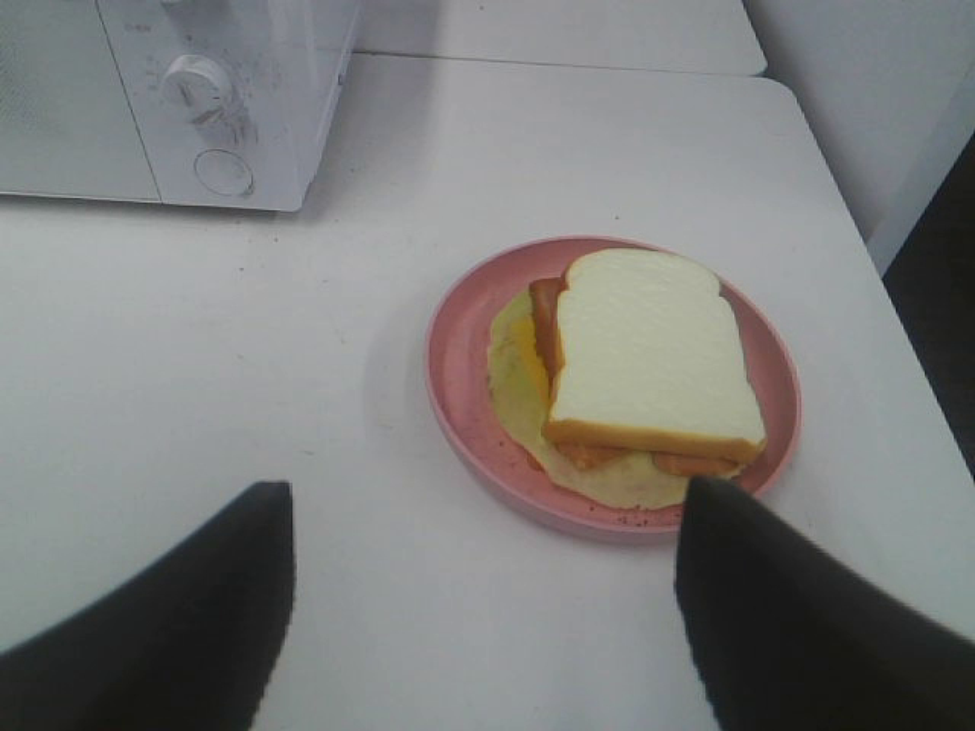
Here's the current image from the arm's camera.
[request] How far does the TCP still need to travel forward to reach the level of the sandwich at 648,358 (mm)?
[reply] 262
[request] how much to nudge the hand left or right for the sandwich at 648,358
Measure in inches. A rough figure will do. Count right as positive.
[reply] 4
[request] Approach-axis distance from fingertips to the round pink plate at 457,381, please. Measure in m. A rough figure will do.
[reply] 0.30
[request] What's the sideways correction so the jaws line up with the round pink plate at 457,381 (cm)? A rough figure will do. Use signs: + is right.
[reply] -1
